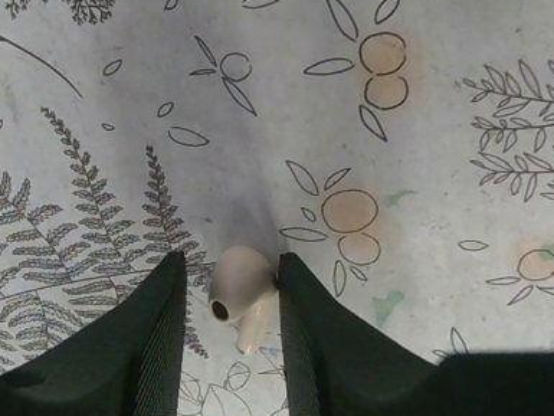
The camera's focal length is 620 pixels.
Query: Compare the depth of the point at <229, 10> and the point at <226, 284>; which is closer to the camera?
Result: point at <229, 10>
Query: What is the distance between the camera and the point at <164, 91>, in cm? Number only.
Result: 14.0
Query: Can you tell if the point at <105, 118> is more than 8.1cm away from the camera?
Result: Yes.
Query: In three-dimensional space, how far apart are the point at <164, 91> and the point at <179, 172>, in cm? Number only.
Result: 2.0
